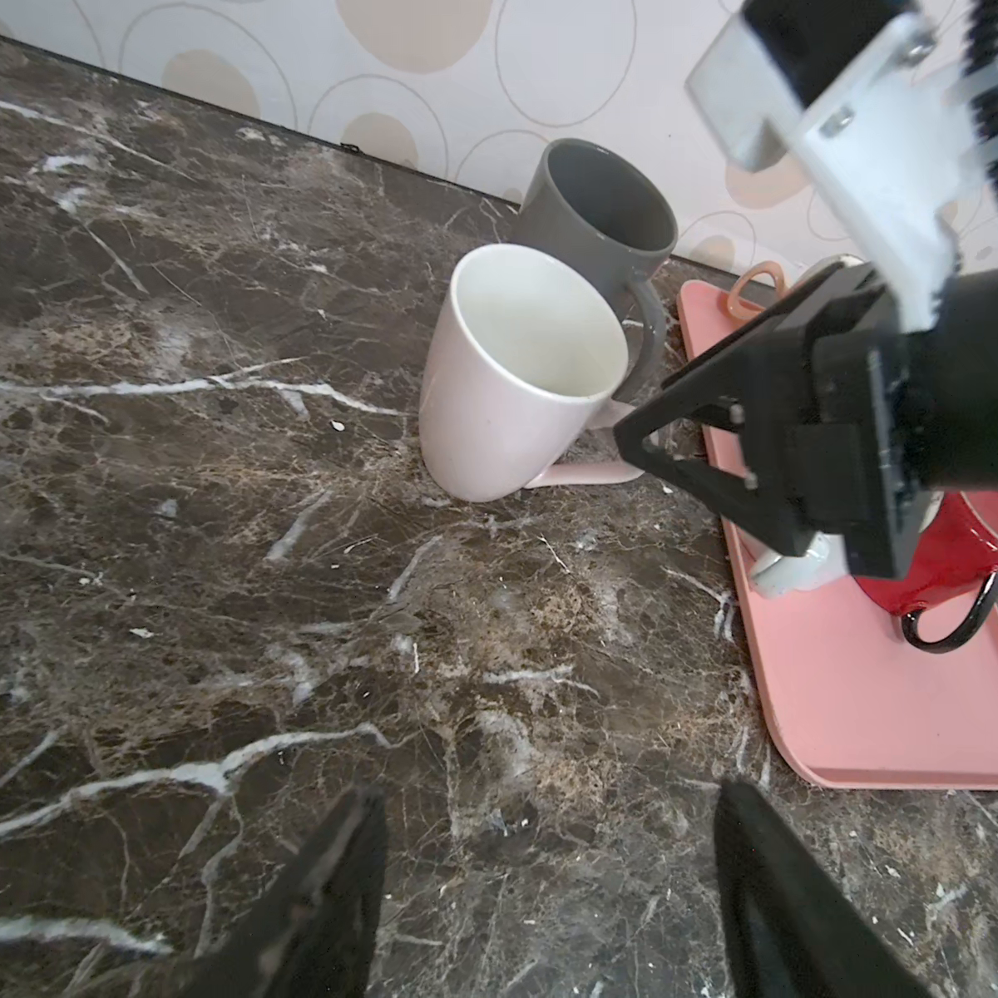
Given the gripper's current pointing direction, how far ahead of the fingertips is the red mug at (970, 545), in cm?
~23.7 centimeters
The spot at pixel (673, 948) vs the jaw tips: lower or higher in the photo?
lower
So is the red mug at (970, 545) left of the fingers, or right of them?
right
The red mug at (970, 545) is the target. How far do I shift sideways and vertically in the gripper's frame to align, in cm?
26.8 centimeters right / 9.4 centimeters down
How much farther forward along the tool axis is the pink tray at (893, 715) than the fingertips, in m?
~0.199 meters
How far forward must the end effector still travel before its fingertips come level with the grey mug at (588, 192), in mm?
~292 millimeters
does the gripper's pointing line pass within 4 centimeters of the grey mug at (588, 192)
no
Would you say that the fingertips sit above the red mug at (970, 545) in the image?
no
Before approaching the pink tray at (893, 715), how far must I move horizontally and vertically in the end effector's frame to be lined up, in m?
0.224 meters right / 0.190 meters down
